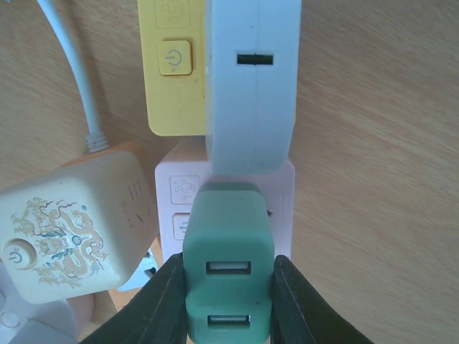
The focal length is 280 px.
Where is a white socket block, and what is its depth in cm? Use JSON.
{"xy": [77, 223], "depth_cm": 11.9}
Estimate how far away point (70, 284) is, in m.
0.127
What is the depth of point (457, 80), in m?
0.186
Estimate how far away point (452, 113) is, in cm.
19.2
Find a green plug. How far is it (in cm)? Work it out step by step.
Position in the image: (228, 244)
Opposite edges: (183, 263), (272, 263)
Span in the image = 272 - 183 = 89 px
Actual span ≈ 2.5 cm
Distance from the camera = focal length * actual span / span in the image = 280 * 2.5 / 89 = 7.9 cm
